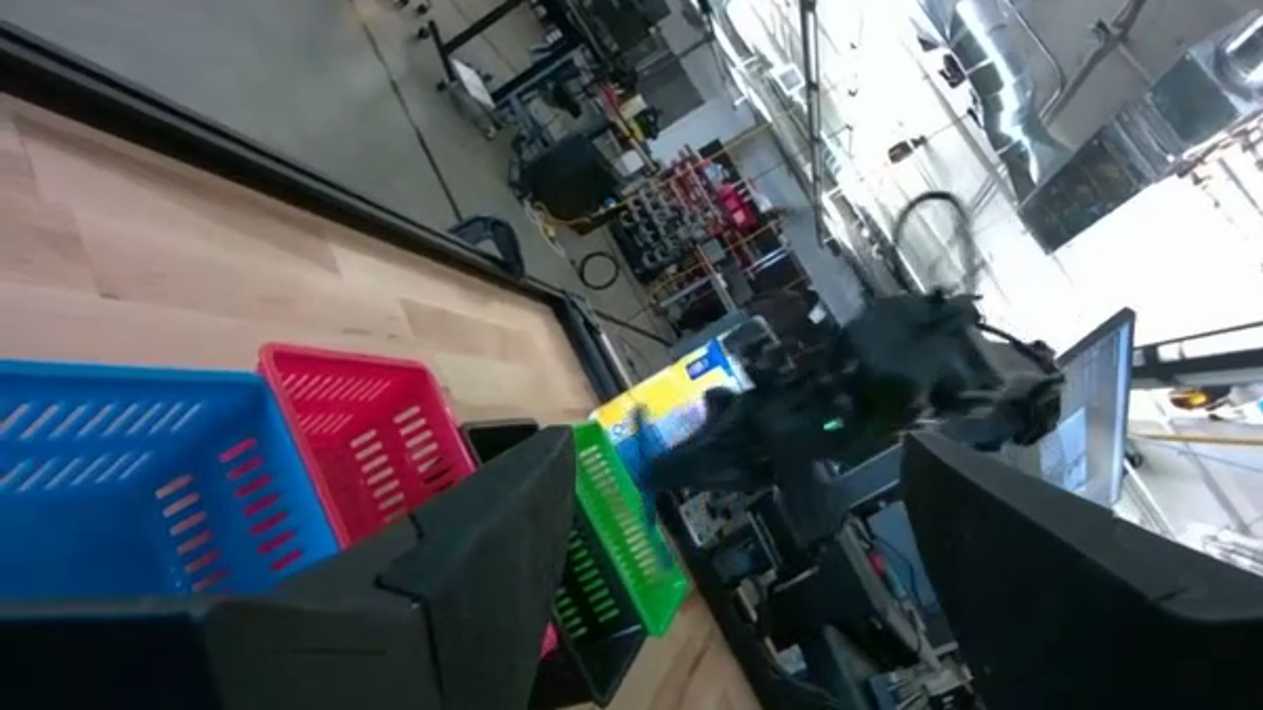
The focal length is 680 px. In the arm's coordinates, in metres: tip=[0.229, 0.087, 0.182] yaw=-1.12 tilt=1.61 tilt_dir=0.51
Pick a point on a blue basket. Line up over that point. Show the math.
Blue basket: at (156, 490)
Going straight down, the gripper lands: below the picture
Error right in the picture ≈ -0.044 m
Error up in the picture ≈ 0.110 m
Picture right, in the arm's axes = (cos(yaw), sin(yaw)) = (cos(-1.12), sin(-1.12)) = (0.436, -0.900)
Picture up, in the arm's axes = (-sin(yaw), cos(yaw)) = (0.900, 0.436)
Move = error right × picture right + error up × picture up = -0.044 × (0.436, -0.900) + 0.110 × (0.900, 0.436) = (0.080, 0.088) m
Target = tip + move = (0.229, 0.087) + (0.080, 0.088) = (0.309, 0.175) m
Length of the move = √(0.080² + 0.088²) = 0.119 m
Lined up before moving (within 0.02 m)? 0.119 ≥ 0.02, so no
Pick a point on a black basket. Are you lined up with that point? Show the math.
Black basket: at (599, 629)
Going straight down, the gripper lands: below the picture
Error right in the picture ≈ 0.182 m
Error up in the picture ≈ 0.268 m
Picture right, in the arm's axes = (cos(yaw), sin(yaw)) = (cos(-1.12), sin(-1.12)) = (0.436, -0.900)
Picture up, in the arm's axes = (-sin(yaw), cos(yaw)) = (0.900, 0.436)
Move = error right × picture right + error up × picture up = 0.182 × (0.436, -0.900) + 0.268 × (0.900, 0.436) = (0.321, -0.047) m
Target = tip + move = (0.229, 0.087) + (0.321, -0.047) = (0.550, 0.040) m
Length of the move = √(0.321² + (-0.047)²) = 0.324 m
Lined up (within 0.02 m)? 0.324 ≥ 0.02, so no
